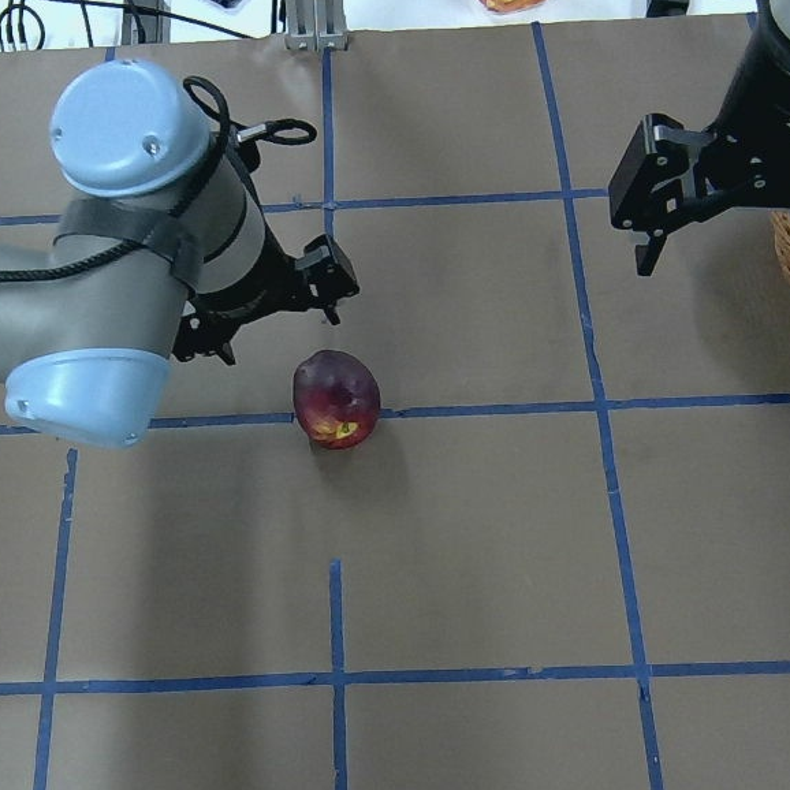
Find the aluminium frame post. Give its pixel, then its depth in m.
(315, 14), 1.025 m
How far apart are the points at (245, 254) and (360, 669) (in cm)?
36.9
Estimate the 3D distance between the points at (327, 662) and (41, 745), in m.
0.241
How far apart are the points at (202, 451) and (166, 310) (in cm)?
38.3
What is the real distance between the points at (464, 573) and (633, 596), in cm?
14.1
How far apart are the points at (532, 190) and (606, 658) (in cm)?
47.7
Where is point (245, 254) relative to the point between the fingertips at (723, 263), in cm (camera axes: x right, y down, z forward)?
-28.1, -1.3, 4.5
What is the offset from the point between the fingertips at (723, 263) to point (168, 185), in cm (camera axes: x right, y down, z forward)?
-31.4, -3.0, -6.0
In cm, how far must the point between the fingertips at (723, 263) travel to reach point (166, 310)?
32.2
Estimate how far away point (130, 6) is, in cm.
117.0
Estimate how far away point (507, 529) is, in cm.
83.2
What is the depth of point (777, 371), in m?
0.877
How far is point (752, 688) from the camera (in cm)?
76.6
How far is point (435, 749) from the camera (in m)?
0.757
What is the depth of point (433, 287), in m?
0.938
